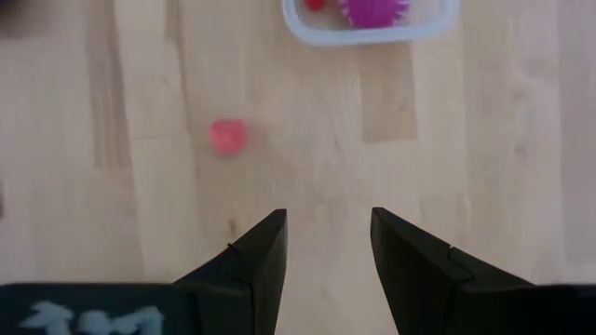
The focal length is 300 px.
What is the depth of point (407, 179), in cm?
25.9
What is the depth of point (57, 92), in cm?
22.3
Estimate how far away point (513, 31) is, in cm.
26.5
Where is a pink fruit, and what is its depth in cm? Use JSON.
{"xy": [369, 13], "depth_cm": 21.3}
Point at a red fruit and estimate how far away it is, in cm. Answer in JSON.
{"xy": [228, 129], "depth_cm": 23.9}
